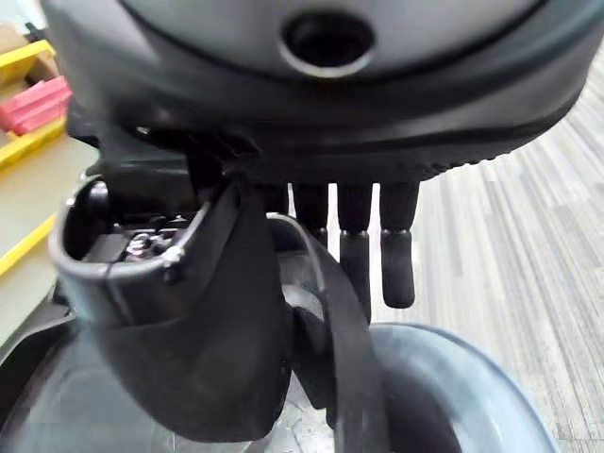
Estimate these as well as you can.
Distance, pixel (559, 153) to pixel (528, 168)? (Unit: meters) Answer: 0.076 meters
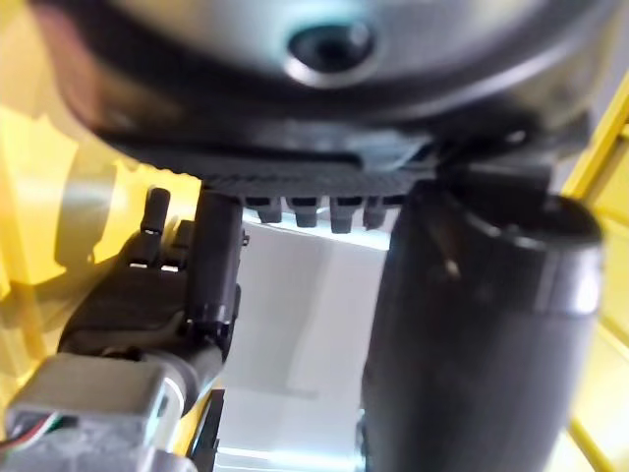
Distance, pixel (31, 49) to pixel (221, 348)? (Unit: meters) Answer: 0.149 meters
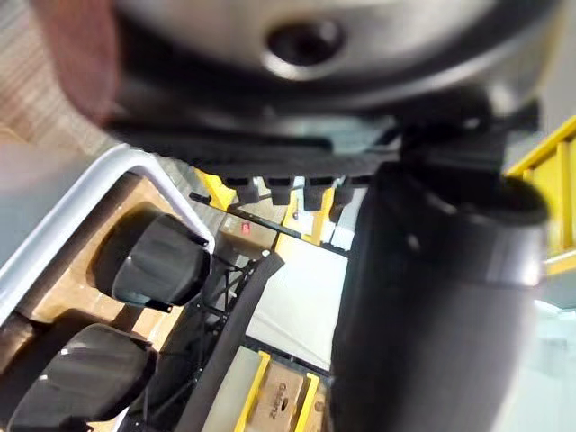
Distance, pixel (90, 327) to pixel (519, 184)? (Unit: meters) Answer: 0.449 meters
